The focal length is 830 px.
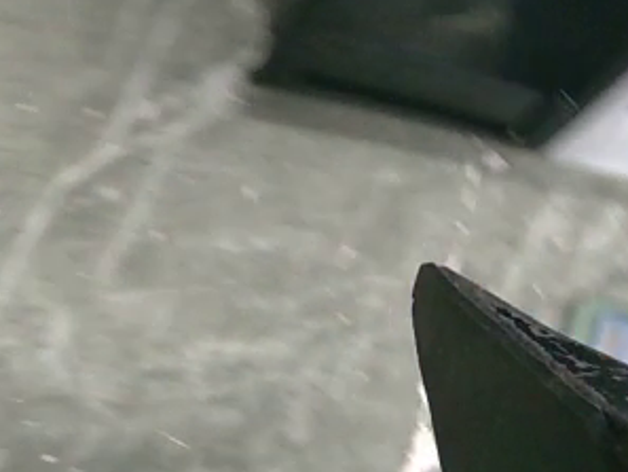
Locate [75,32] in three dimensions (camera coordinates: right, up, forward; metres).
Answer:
(-0.082, 0.070, 0.276)

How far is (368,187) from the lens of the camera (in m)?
0.328

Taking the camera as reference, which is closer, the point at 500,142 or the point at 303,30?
the point at 303,30

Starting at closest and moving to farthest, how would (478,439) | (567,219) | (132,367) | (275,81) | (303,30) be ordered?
(478,439), (303,30), (275,81), (132,367), (567,219)

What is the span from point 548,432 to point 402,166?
0.236 meters

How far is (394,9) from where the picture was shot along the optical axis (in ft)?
1.037

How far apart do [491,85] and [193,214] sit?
0.115 metres

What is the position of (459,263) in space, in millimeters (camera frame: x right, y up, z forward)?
(59, -11, 350)

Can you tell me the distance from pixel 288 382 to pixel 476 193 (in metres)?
0.108

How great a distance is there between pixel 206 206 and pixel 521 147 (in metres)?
0.119

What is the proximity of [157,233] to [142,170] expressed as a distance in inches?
0.94

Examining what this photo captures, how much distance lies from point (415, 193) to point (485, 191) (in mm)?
32

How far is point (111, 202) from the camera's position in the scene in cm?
29.0

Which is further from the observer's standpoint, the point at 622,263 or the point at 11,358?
the point at 622,263

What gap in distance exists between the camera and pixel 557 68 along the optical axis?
12.11 inches

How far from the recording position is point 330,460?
34.2 cm

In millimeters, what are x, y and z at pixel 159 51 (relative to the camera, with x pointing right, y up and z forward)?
(-55, 66, 288)

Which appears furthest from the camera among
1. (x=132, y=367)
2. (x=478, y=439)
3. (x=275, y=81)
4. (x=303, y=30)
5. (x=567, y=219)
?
(x=567, y=219)

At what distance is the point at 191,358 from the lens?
12.28 inches

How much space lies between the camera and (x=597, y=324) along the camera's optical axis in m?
0.381

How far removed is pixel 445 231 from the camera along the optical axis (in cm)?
34.5

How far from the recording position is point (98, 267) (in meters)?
0.293

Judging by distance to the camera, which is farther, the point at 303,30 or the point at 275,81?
the point at 275,81
